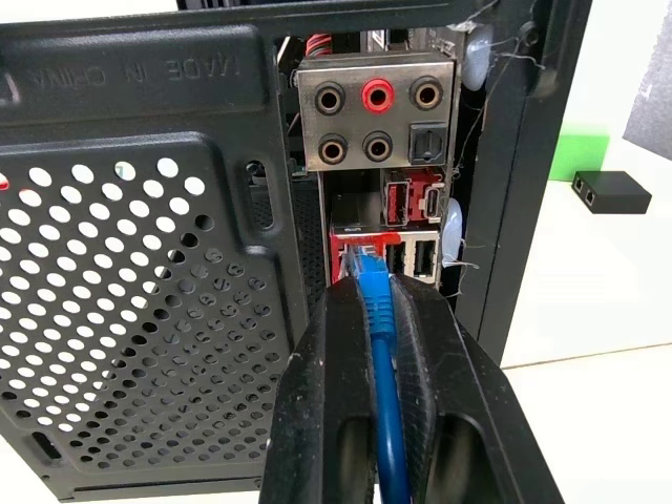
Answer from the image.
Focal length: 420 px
depth reading for the point at (336, 334): 7 cm
the point at (443, 357) distance from viewpoint: 7 cm
deeper of the point at (179, 384) and the point at (255, 32): the point at (179, 384)
viewer distance to the point at (571, 167): 44 cm
viewer distance to the point at (23, 128): 10 cm
depth reading for the point at (99, 470): 18 cm
true distance the point at (571, 167) to the point at (443, 357): 46 cm
